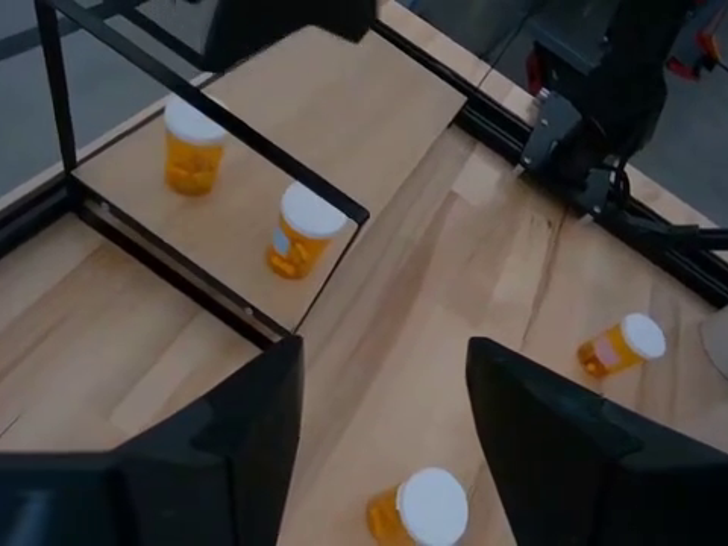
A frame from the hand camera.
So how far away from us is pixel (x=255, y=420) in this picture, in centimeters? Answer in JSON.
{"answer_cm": 6.7}
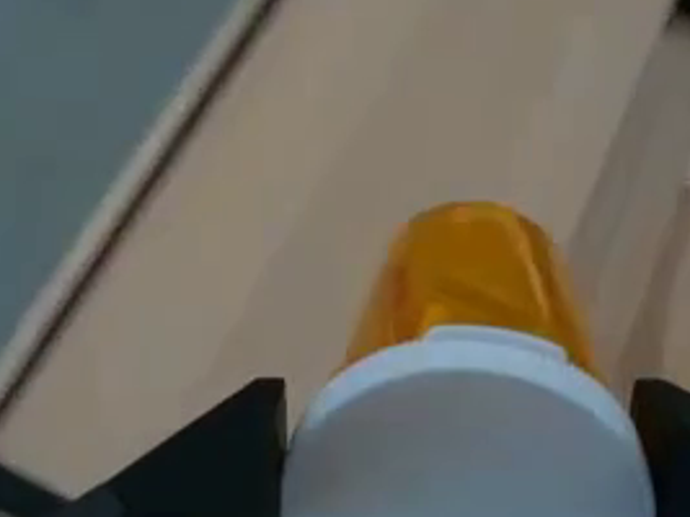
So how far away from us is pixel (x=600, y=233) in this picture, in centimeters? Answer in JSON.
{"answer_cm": 44.9}
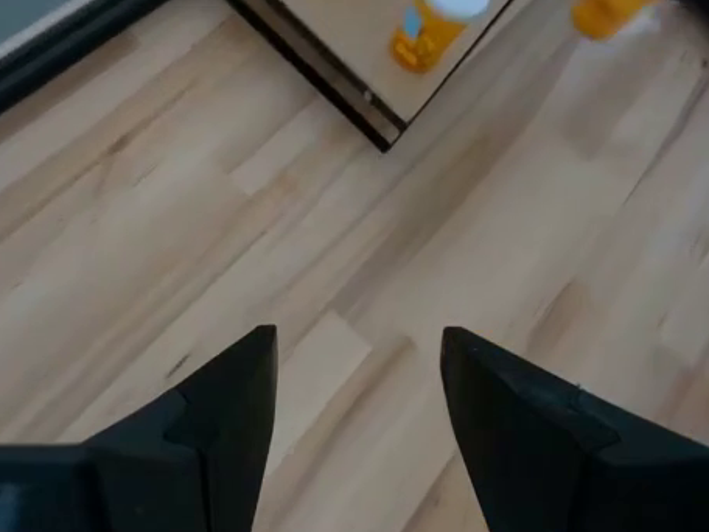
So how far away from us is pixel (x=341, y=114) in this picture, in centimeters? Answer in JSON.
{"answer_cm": 39.9}
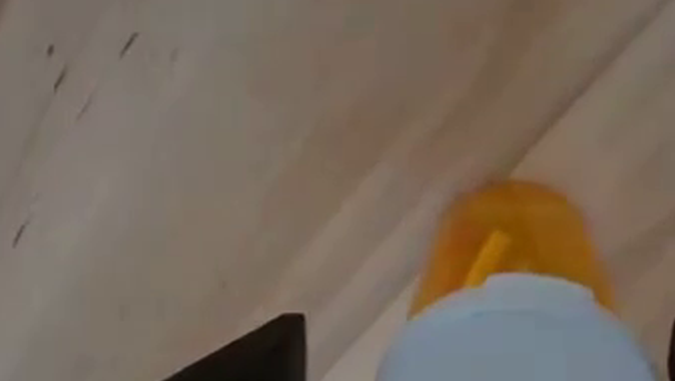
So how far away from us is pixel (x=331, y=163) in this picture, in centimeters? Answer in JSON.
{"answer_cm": 15.5}
